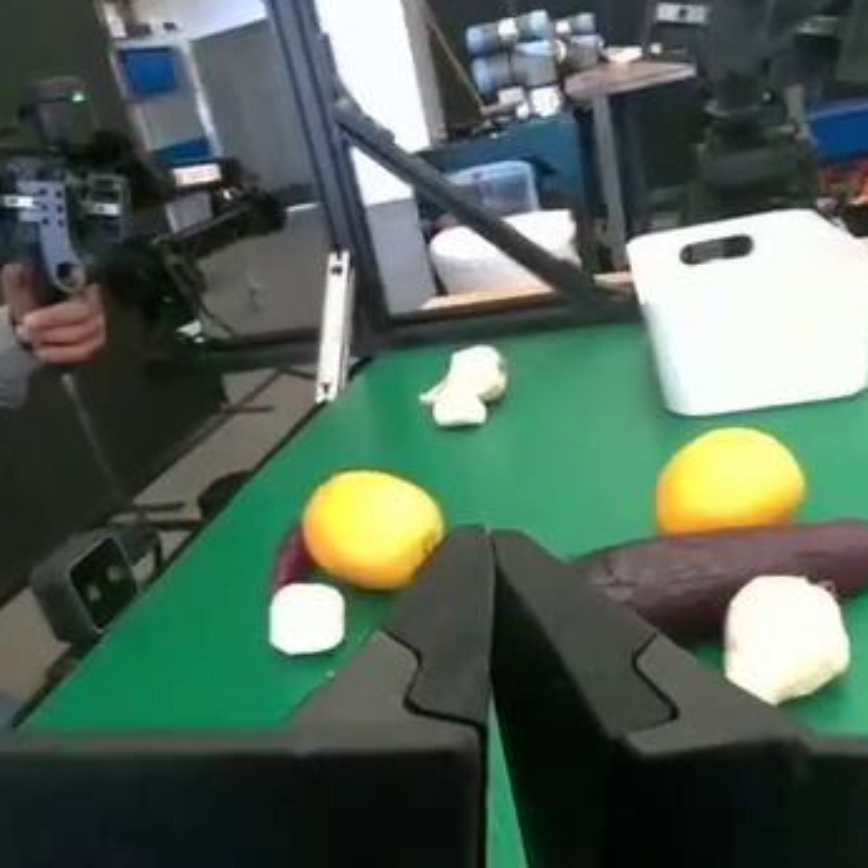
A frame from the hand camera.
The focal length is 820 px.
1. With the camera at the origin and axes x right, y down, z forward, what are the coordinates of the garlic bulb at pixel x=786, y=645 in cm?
12.7, 7.9, 27.9
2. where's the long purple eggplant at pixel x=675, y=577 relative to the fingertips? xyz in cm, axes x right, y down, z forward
9.1, 4.4, 20.9
